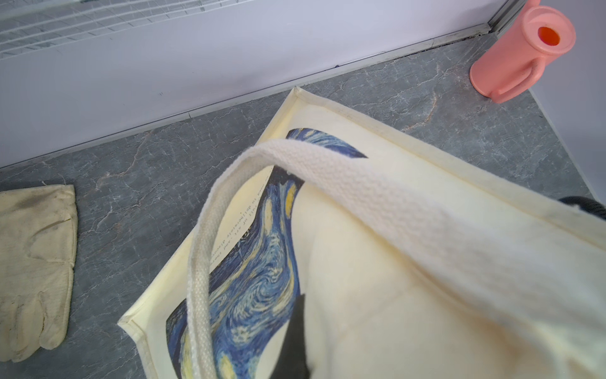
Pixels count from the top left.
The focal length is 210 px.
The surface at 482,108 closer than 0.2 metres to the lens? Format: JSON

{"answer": false}

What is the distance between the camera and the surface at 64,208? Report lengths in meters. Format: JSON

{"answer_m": 0.363}

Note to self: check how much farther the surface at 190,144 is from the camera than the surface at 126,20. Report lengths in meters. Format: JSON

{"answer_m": 0.141}

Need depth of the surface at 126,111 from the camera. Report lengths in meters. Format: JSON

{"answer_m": 0.390}

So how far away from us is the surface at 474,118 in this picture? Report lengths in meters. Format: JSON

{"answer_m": 0.458}

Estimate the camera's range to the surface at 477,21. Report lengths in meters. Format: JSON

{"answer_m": 0.512}

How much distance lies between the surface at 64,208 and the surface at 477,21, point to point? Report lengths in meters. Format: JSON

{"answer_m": 0.939}

